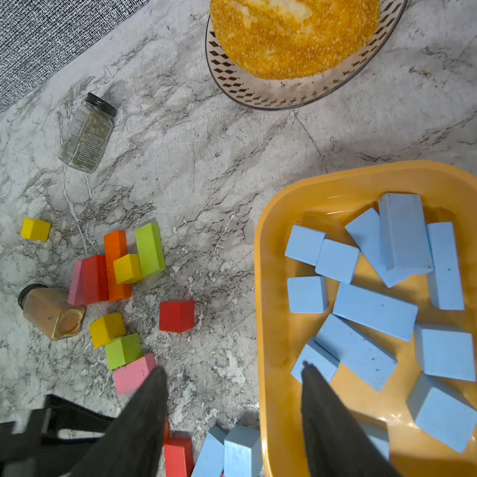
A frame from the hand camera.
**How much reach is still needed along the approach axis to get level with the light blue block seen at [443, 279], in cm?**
approximately 10.1 centimeters

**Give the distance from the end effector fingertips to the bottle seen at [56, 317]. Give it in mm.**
approximately 378 millimeters

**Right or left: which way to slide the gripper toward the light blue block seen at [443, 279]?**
right

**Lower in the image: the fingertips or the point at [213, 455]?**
the point at [213, 455]

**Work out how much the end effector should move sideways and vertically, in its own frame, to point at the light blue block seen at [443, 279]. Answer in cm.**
15.4 centimeters to the right and 3.0 centimeters down

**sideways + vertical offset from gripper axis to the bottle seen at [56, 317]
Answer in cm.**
25.1 centimeters to the left and 17.8 centimeters down

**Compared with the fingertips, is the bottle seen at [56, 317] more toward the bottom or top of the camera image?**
top

